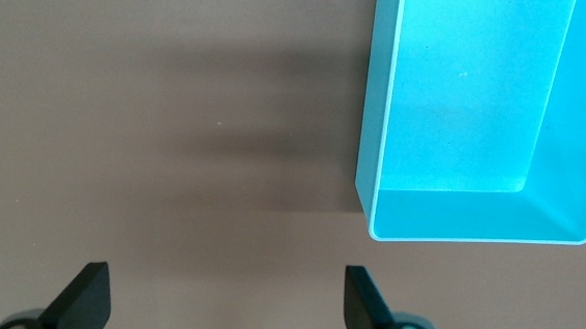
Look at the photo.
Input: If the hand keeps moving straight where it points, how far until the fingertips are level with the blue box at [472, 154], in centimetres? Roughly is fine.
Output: 34
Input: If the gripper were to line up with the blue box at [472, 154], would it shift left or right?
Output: right
